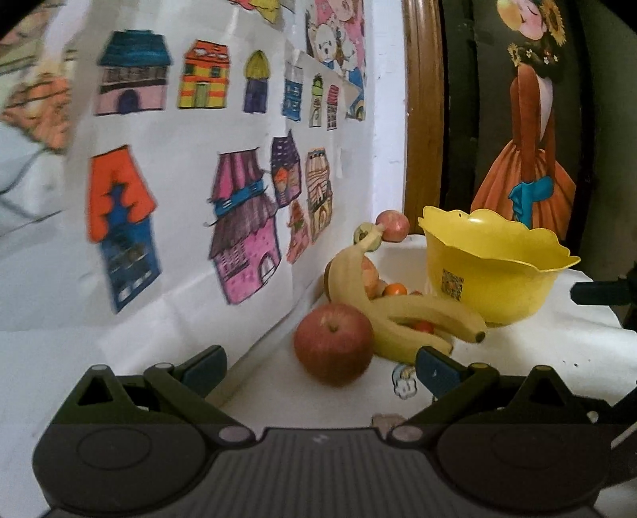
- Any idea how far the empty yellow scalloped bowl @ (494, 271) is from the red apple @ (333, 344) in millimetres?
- 172 millimeters.
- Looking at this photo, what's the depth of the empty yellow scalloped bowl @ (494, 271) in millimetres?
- 254 millimeters.
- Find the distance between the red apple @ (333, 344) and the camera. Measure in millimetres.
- 224 millimeters.
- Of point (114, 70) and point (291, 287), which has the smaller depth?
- Point (114, 70).
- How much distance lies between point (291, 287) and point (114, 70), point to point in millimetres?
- 235 millimeters.
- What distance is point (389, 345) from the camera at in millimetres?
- 264 millimeters.
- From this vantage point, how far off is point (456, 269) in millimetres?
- 290 millimeters.
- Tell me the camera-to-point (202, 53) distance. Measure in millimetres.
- 130 millimeters.
